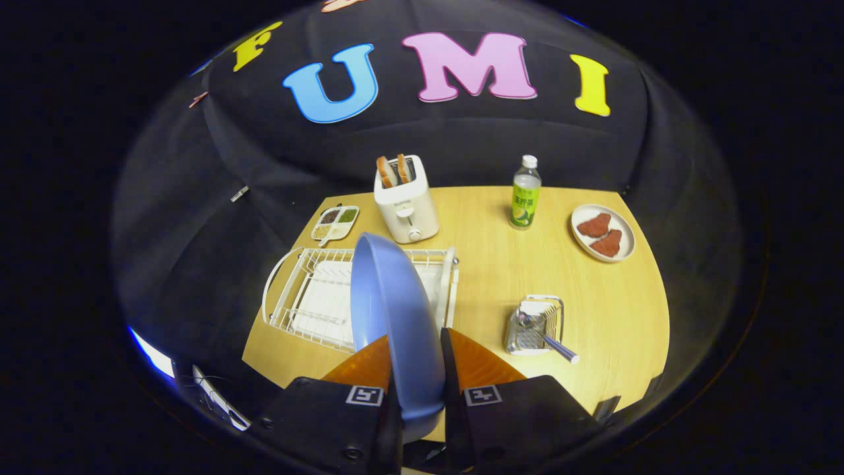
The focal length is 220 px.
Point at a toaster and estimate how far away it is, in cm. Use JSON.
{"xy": [405, 203], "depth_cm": 43.8}
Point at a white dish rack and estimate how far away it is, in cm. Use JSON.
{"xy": [312, 311], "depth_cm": 44.6}
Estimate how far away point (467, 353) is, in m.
0.10
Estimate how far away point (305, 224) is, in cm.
94.0
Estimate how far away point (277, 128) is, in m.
0.54
